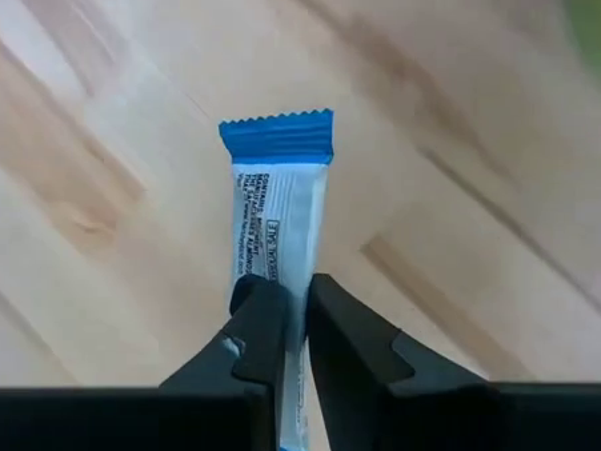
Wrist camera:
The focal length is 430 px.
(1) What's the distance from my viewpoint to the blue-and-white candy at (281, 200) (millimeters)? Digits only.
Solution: 105
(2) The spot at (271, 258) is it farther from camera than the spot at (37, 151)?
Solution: no
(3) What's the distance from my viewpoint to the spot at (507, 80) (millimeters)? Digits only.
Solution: 165
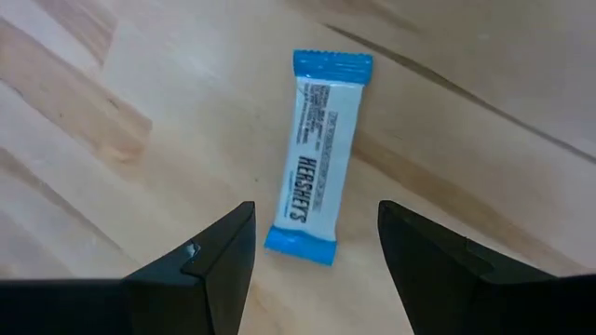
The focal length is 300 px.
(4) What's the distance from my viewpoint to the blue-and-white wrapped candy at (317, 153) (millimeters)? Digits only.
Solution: 136
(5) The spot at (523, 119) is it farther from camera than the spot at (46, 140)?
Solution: no
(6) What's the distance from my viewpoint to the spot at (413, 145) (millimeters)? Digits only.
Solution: 130
